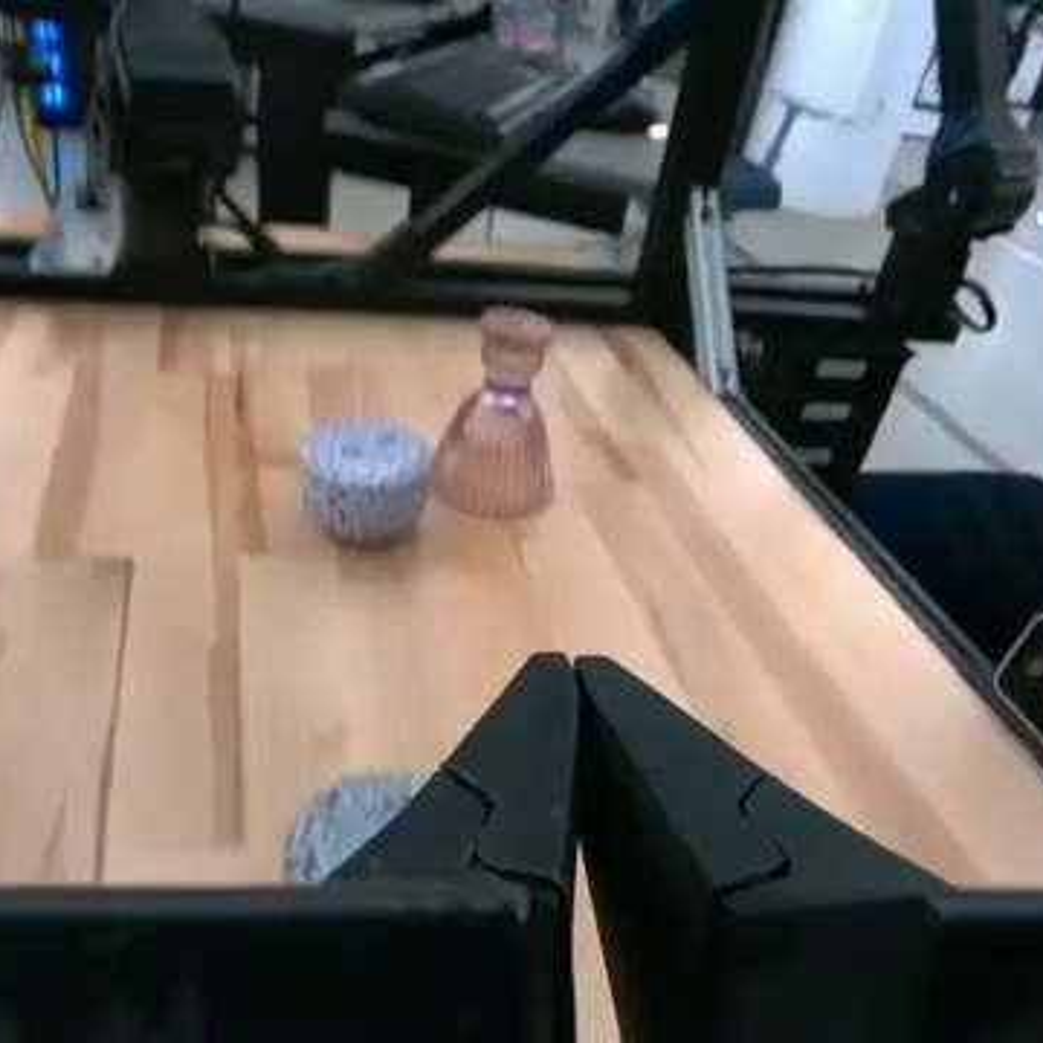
Input: Does the pale blue patterned round holder at pixel (x=360, y=453) measure wider than 2.3 cm across? Write 1 for yes and 0 for no.
Output: 1
